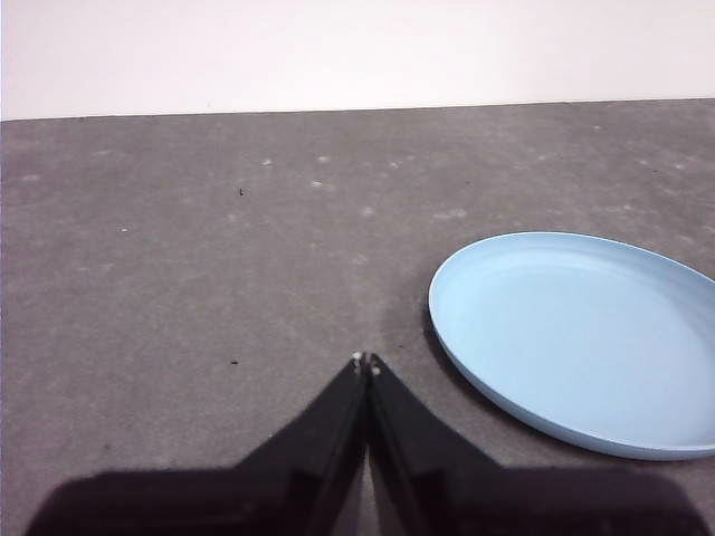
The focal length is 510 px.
The depth of the surface at (x=521, y=209) is nineteen inches.
Of the surface at (x=336, y=442) and the surface at (x=75, y=57), the camera is closer to the surface at (x=336, y=442).
Between the surface at (x=563, y=203) and the surface at (x=211, y=142), the greater distance from the camera belongs to the surface at (x=211, y=142).
